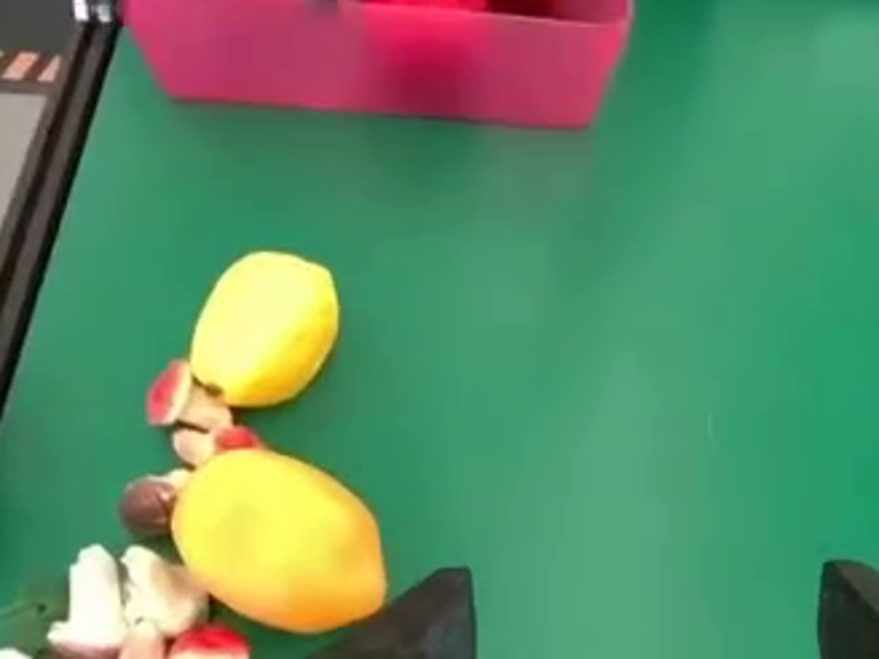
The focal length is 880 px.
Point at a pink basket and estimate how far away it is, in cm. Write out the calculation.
Position in the image: (258, 46)
Edge pixels: (146, 56), (620, 56)
Size in the image = 620 − 146 = 474 px
Real size ≈ 24.2 cm
Distance from the camera = focal length × real size ÷ size in the image = 880 × 24.2 ÷ 474 = 44.9 cm
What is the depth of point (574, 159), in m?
0.483
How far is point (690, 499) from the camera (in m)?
0.378
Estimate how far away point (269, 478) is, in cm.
29.7
